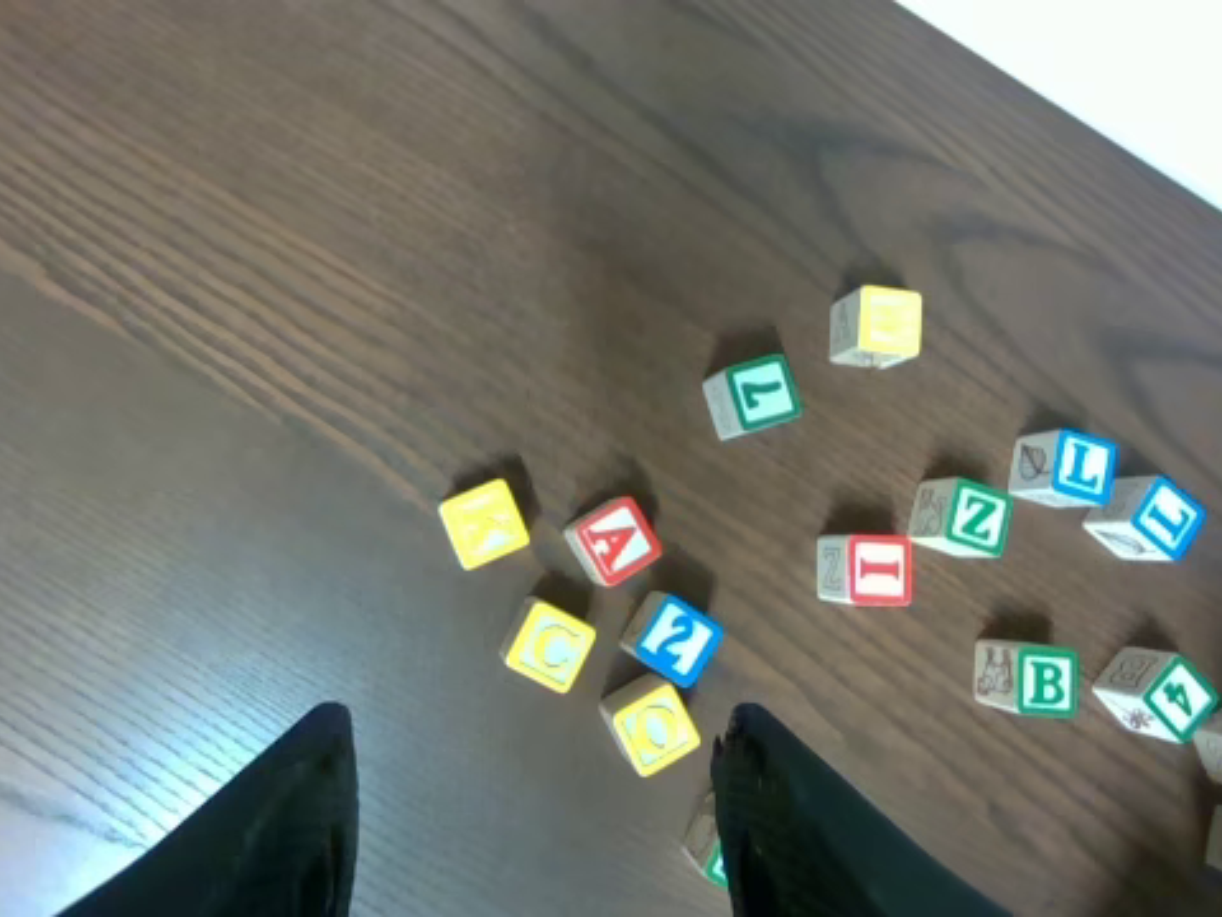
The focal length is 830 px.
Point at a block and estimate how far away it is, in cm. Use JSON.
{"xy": [1144, 526], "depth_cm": 38.6}
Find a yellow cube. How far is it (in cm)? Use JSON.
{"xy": [482, 518], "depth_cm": 34.8}
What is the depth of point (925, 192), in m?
0.422
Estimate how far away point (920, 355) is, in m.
0.413
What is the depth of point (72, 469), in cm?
35.9
